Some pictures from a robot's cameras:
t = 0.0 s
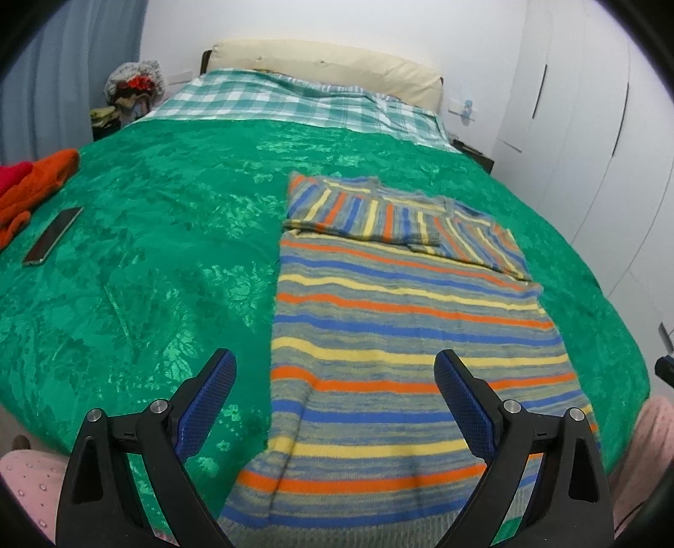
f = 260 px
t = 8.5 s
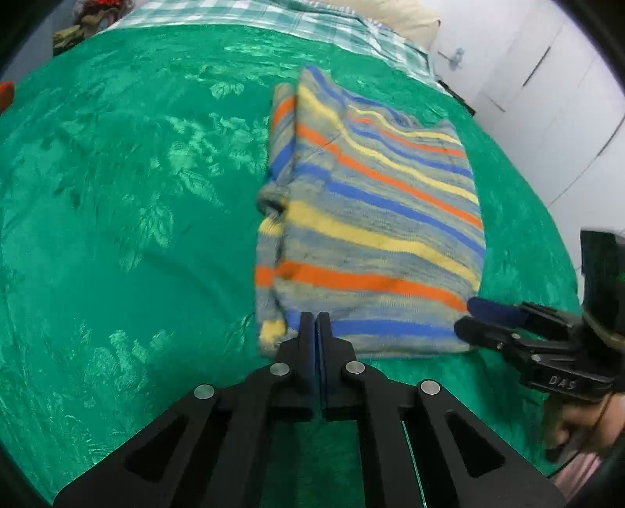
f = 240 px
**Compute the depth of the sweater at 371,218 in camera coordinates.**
0.143 m

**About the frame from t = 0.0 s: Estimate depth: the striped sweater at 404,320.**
0.234 m

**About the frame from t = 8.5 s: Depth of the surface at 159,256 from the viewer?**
0.107 m

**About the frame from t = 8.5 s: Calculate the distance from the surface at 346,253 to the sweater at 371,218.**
0.031 m

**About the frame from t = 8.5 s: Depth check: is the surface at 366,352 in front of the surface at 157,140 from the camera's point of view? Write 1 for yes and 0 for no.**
1

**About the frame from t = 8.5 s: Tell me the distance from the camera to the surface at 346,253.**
0.130 m

